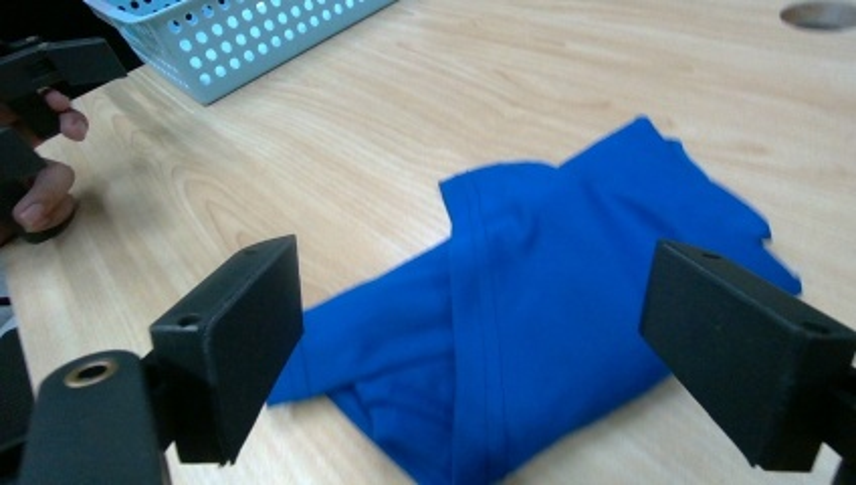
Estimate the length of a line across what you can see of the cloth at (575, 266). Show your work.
True size ≈ 19.9 cm
Opposite edges: (348, 413), (709, 180)
Apparent size = √((709 − 348)² + (413 − 180)²) = 430 px
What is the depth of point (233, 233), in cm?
27.4
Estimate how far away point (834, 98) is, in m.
0.254
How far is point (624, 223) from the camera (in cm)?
19.9
